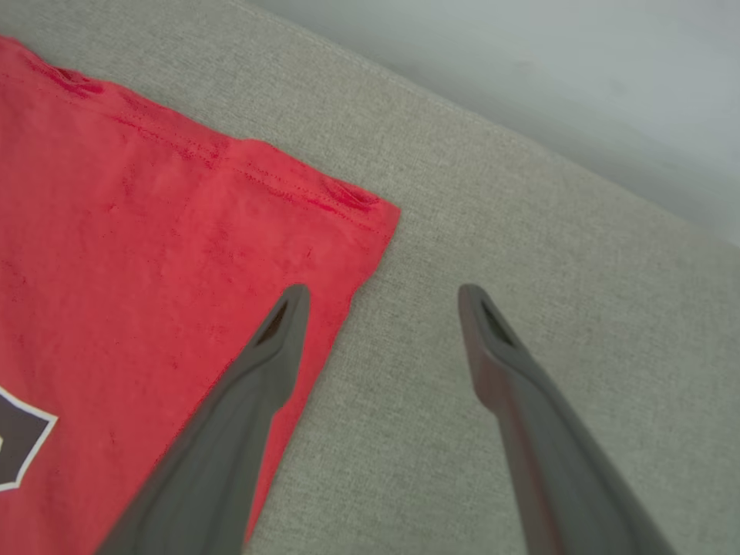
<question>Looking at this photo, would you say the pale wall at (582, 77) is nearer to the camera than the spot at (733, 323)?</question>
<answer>No.</answer>
